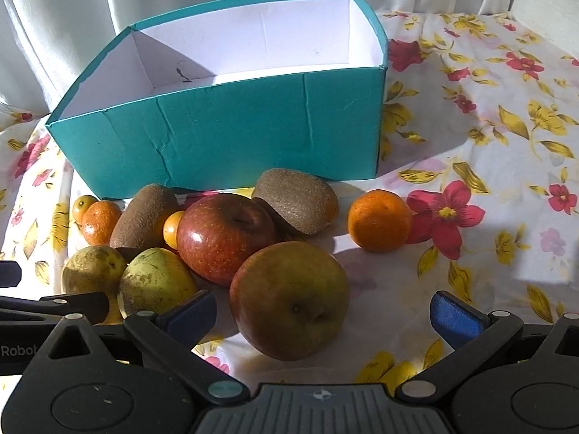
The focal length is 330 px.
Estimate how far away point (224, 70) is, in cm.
38.0
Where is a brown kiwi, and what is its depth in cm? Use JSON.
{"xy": [140, 225], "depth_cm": 22.3}
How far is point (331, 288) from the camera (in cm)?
16.7
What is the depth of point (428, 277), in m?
0.22
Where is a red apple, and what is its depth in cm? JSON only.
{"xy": [223, 229], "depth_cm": 18.8}
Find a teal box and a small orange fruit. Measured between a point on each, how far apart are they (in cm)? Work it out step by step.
Teal box: at (208, 95), depth ≈ 19.3 cm
Small orange fruit: at (379, 221), depth ≈ 21.7 cm
Gap in the image plane ≈ 13.8 cm
Depth gap = 21.7 - 19.3 = 2.4 cm
Distance = √(gap in the image plane² + depth gap²) = √(13.8² + 2.4²) = 14.0 cm
